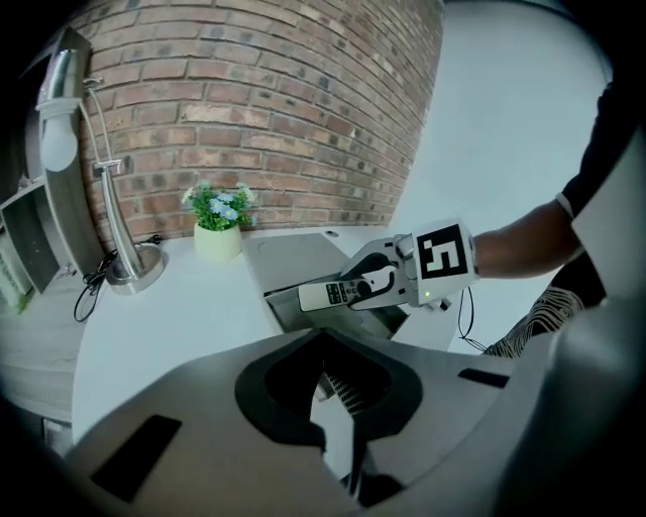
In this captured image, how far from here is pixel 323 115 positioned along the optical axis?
393 mm

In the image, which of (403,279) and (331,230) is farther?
(331,230)

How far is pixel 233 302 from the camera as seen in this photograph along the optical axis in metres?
0.26

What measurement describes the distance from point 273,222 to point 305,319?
384 millimetres

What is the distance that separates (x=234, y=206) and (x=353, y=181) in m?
0.51

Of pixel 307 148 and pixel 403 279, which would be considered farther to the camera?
pixel 307 148

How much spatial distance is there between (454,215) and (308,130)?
2.713 feet

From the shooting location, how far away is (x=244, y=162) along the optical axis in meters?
0.37

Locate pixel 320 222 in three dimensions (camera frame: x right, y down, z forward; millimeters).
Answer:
(0, -145, 653)

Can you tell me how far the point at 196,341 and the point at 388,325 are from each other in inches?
14.10

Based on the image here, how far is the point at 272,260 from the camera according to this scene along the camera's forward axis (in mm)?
319

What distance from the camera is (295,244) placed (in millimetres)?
393

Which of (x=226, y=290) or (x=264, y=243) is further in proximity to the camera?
(x=264, y=243)

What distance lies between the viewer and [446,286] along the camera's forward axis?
127 millimetres

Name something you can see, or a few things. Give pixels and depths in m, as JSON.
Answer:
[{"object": "white remote control", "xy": [328, 294], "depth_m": 0.247}, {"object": "open grey container", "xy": [274, 300], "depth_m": 0.261}]

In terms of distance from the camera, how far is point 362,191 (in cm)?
68.5

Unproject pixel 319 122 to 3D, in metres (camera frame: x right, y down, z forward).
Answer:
(-0.003, -0.435, 0.404)

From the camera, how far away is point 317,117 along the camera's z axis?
1.279 feet
